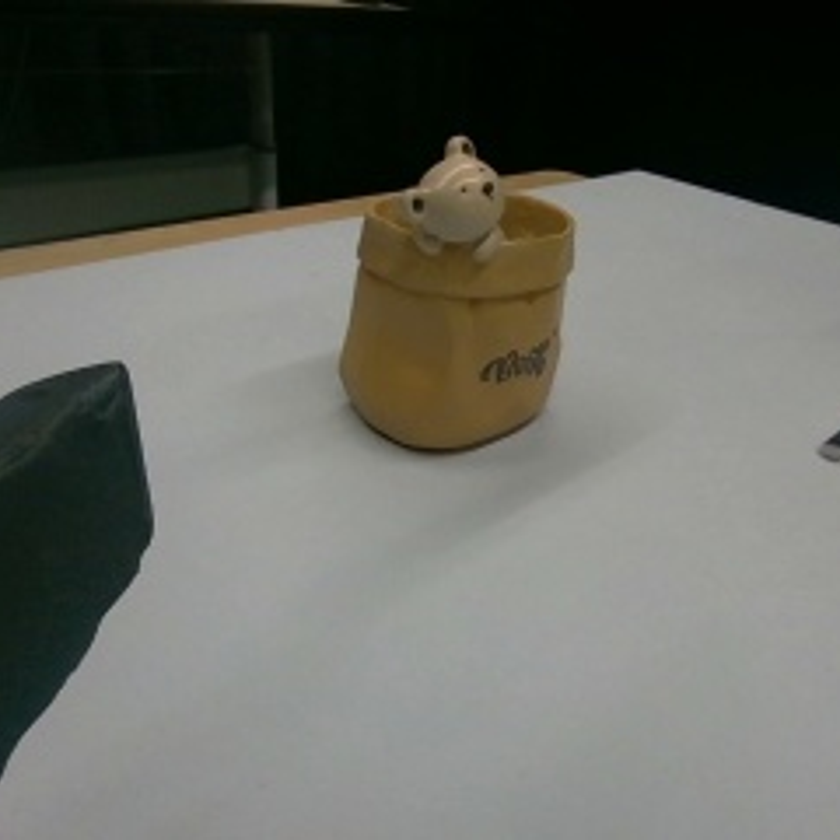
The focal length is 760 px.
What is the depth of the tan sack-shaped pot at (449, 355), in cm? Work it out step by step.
Real span: about 7.3 cm
Edges: (355, 305), (556, 334)
Apparent span = sqrt((556 - 355)^2 + (334 - 305)^2) = 203 px
Depth = focal length * real span / apparent span = 760 * 7.3 / 203 = 27.3 cm
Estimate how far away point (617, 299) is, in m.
0.43
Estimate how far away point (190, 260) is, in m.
0.43
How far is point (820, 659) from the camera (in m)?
0.21
